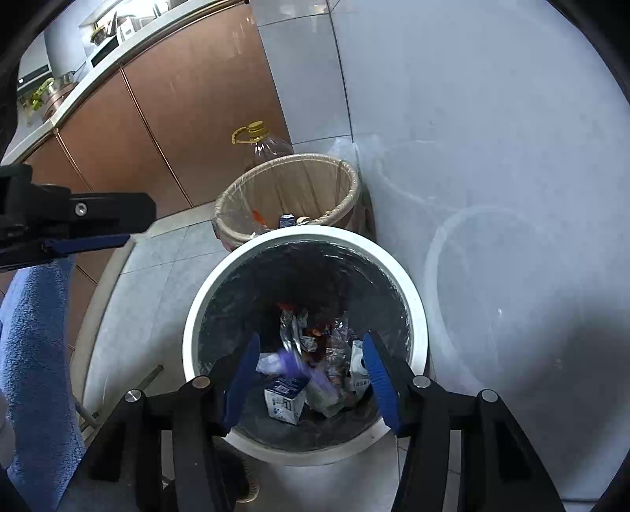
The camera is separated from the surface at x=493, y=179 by 3.2 inches.
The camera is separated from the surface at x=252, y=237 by 14.4 inches.
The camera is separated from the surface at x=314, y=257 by 12.0 inches.
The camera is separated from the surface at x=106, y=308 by 30.4 inches.
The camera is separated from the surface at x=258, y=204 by 21.3 inches.
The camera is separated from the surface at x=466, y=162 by 3.9 inches.
